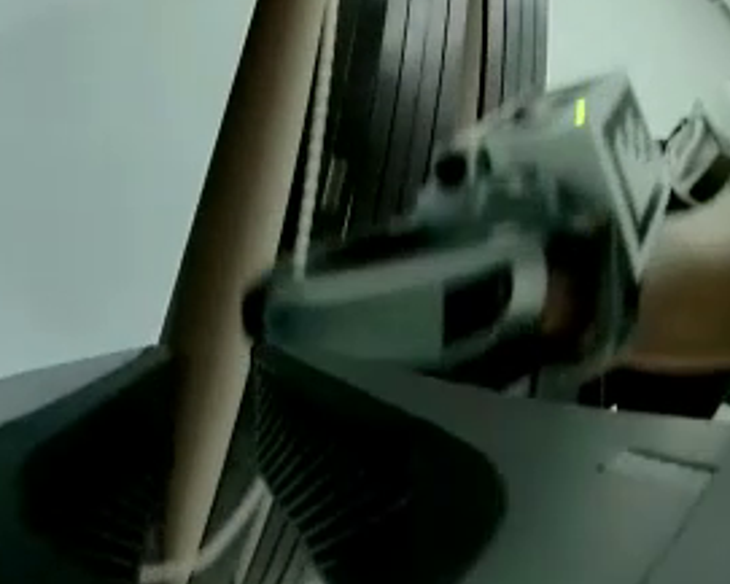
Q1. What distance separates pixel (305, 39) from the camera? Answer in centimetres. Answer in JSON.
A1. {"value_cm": 31.4}

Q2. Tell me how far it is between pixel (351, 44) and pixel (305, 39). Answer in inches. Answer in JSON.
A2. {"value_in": 2.3}

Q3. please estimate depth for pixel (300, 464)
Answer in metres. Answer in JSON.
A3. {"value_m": 0.097}

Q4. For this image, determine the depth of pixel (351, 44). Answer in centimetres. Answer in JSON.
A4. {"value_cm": 35.4}

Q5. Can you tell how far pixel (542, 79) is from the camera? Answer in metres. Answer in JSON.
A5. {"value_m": 0.588}

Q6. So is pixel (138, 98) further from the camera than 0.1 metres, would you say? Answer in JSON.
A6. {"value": true}

